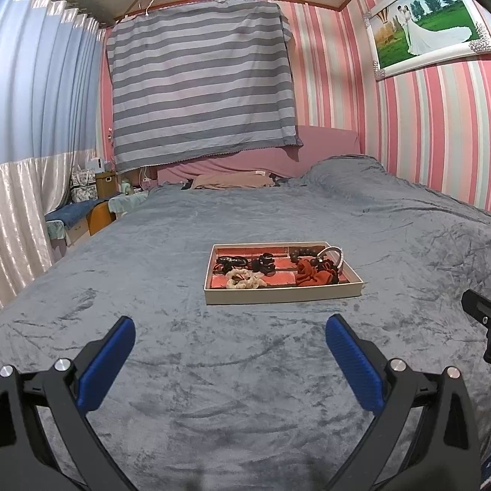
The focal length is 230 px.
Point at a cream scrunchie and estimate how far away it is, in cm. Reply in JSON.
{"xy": [252, 280], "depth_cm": 47.9}
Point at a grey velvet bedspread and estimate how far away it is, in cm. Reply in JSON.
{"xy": [233, 396], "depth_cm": 25.7}
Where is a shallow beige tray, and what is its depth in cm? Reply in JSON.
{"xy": [328, 292], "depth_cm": 43.2}
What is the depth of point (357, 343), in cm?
8.3
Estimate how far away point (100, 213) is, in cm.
187.9
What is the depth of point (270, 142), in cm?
193.6
